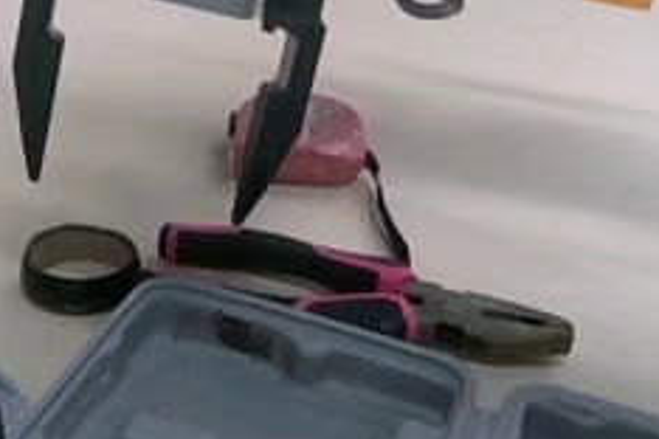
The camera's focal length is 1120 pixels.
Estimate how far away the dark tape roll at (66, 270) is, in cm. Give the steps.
Actual size ≈ 4.3 cm
Endpoints: (21, 270), (142, 270)
Size in the image = 142 − 21 = 121 px
Depth = focal length × actual size / size in the image = 1120 × 4.3 / 121 = 39.8 cm
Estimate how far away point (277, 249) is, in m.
0.423
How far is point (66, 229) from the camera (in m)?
0.421
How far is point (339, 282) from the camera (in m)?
0.418
